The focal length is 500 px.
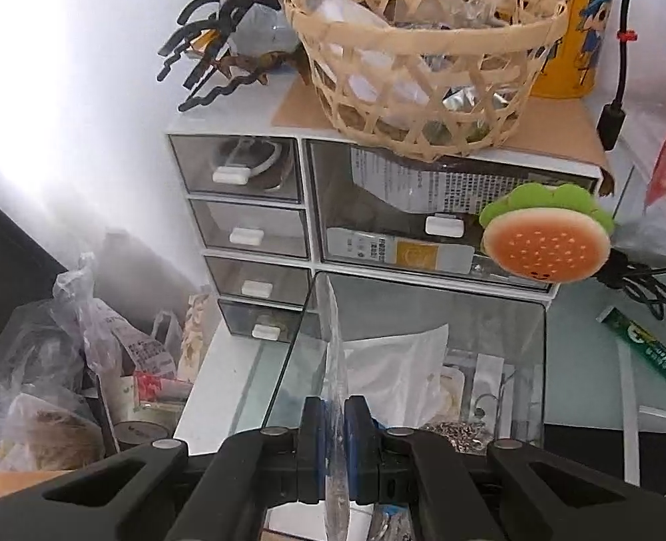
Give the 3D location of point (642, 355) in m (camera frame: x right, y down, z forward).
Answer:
(0.250, 0.066, 0.338)

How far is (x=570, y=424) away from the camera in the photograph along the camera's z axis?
1.025ft

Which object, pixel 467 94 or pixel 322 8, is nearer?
pixel 467 94

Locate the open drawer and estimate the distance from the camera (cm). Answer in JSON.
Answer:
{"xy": [411, 334], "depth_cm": 32.8}

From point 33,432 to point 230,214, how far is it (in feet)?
1.439

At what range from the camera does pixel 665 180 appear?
215 mm

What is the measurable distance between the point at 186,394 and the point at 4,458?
24.9cm

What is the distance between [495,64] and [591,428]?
270mm

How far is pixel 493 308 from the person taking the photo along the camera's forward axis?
0.293 m

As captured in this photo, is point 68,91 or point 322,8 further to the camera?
point 68,91

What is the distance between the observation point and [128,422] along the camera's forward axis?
525 millimetres

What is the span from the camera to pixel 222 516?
6.2 cm

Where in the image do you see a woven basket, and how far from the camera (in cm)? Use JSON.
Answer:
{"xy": [424, 54], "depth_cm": 15.4}

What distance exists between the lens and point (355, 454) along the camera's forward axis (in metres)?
0.097

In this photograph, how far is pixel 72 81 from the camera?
0.420 meters

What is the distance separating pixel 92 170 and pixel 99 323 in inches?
7.00

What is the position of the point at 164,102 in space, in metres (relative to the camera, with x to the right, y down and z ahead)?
(-0.156, -0.157, 0.421)

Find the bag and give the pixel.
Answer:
(337, 374)

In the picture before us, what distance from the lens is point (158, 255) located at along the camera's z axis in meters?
0.599

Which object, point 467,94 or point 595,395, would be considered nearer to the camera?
point 467,94
